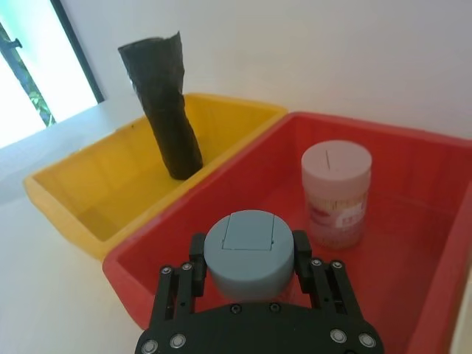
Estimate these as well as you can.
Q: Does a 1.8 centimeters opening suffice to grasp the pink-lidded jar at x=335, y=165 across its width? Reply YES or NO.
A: NO
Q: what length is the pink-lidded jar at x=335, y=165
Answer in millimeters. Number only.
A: 89
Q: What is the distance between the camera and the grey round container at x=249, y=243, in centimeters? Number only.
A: 16.2
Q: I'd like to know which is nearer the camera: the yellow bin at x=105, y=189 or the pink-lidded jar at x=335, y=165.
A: pink-lidded jar
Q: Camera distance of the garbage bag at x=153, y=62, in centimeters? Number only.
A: 27.9
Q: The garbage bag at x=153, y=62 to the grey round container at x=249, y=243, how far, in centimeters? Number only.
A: 20.7
